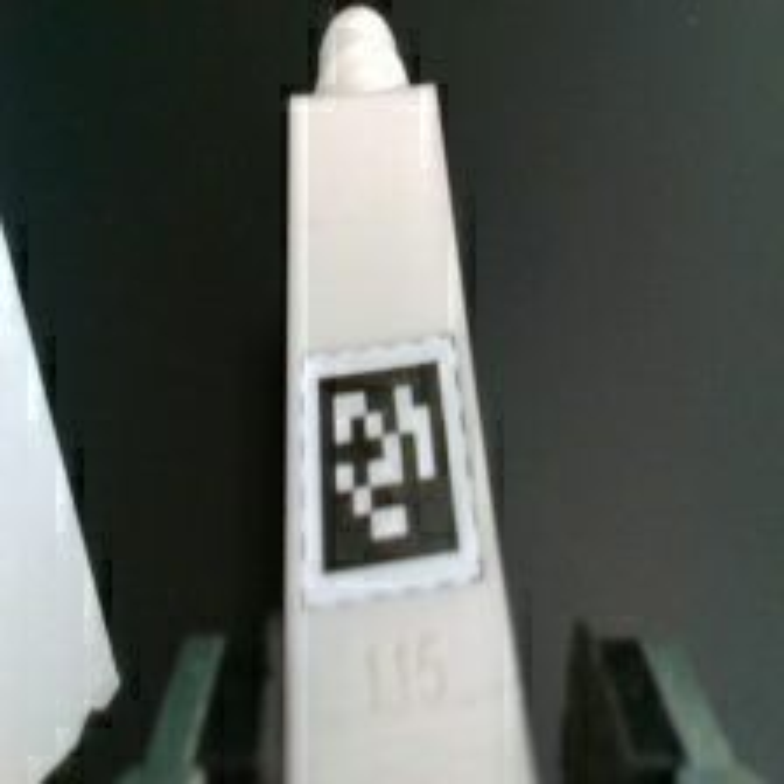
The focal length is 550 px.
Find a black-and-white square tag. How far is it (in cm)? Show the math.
Location: (386, 488)
Edge pixels: (306, 477), (466, 463)
Size in the image = √((466 - 306)² + (477 - 463)²) = 161 px
Real size ≈ 2.4 cm
Depth = focal length × real size / size in the image = 550 × 2.4 / 161 = 8.2 cm
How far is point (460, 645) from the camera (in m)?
0.07
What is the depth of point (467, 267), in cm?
14.1
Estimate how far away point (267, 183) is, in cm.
15.1
